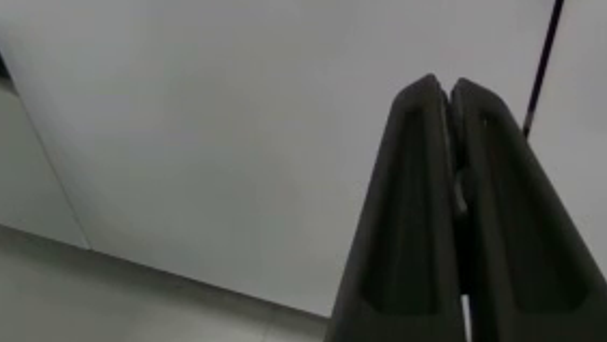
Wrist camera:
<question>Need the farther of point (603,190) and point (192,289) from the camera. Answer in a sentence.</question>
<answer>Between point (192,289) and point (603,190), the one that lies farther from the camera is point (192,289).</answer>
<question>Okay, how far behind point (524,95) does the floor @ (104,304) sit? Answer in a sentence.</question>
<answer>The floor @ (104,304) is more remote from the camera than point (524,95) by 43.7 centimeters.</answer>
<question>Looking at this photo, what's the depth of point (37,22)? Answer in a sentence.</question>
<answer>The range from the camera to point (37,22) is 50.6 centimeters.</answer>
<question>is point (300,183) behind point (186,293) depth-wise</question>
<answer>Nope.</answer>
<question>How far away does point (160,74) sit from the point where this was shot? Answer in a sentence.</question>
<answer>The camera depth at point (160,74) is 49.8 centimeters.</answer>
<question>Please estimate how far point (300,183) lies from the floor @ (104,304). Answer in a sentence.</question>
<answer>The segment joining point (300,183) and the floor @ (104,304) has a length of 39.5 centimeters.</answer>
